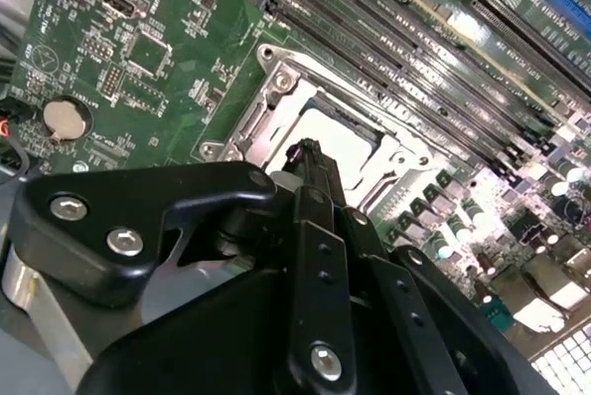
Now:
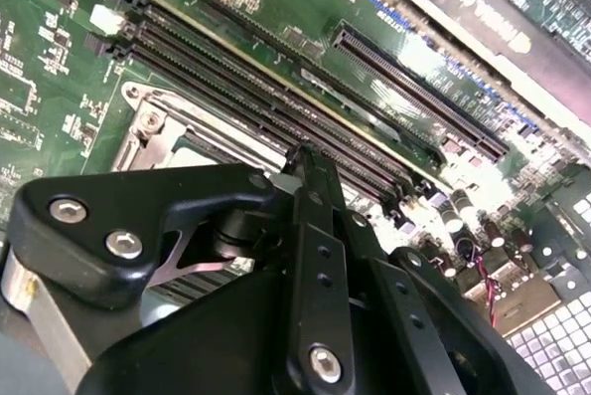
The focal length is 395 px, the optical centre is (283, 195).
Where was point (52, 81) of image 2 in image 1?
[189, 44]
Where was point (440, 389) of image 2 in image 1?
on the gripper
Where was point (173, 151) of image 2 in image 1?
[300, 114]
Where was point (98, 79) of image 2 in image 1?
[235, 41]
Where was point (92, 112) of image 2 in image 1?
[222, 77]
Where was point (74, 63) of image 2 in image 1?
[215, 26]
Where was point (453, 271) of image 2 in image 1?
[555, 237]
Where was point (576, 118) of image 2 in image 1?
out of view
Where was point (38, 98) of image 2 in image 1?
[171, 63]
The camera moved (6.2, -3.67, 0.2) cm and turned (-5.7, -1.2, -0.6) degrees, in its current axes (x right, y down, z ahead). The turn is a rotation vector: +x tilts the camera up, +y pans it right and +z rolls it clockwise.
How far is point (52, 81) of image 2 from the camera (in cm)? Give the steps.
In image 1: (189, 44)
Lens distortion: small
Without the rotation = (189, 44) rotated by (5.7, 1.2, 0.6) degrees = (196, -3)
Parallax in x = 196 - 52 = 144 px
Pixels from centre = 196 - 283 = -87 px
Depth = (focal length · move right - pixels from centre · move ahead) / parallax = (395 · 6.2 - (-87) · 0.2) / 144 = (2449 - (-17.4)) / 144 = 2466.4 / 144 = 17.1 cm
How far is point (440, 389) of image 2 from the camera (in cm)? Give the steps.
In image 1: it moves with the camera, so can't triangulate
Depth ≈ 6.8 cm
